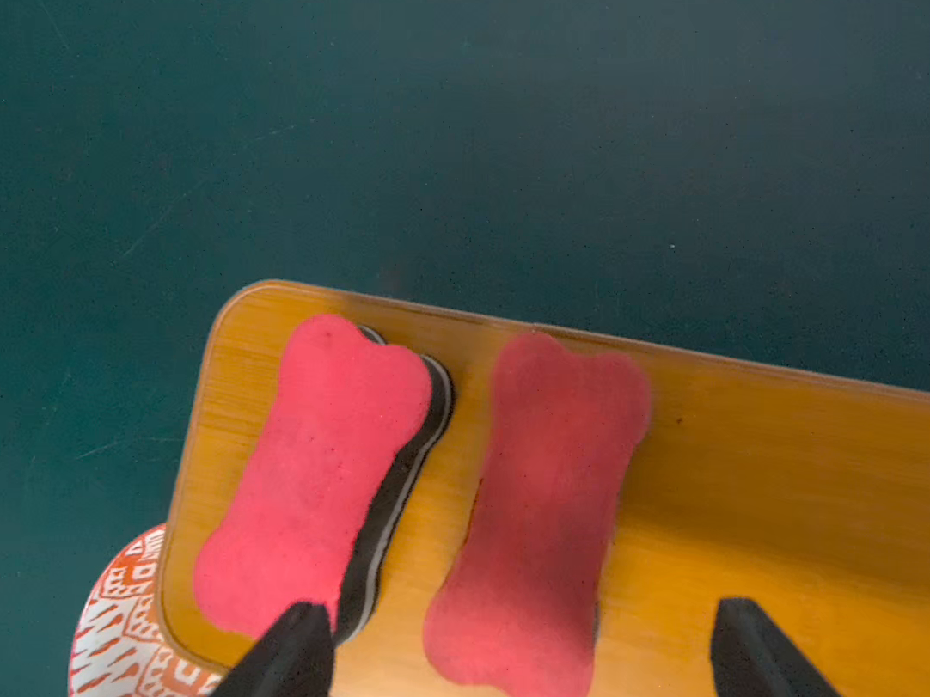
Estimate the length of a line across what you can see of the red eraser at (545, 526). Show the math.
Physical size: about 2.9 cm
Opposite edges: (473, 508), (609, 543)
Size in the image = sqrt((609 - 473)^2 + (543 - 508)^2) = 140 px
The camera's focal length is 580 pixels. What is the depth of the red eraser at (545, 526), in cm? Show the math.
Distance = focal length * physical size / size in the image = 580 * 2.9 / 140 = 12.0 cm
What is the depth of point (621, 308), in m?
0.291
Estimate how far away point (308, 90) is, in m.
0.341
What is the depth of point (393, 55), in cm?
33.6
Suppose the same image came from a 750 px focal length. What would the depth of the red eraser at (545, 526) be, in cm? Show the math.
Distance = focal length * physical size / size in the image = 750 * 2.9 / 140 = 15.5 cm
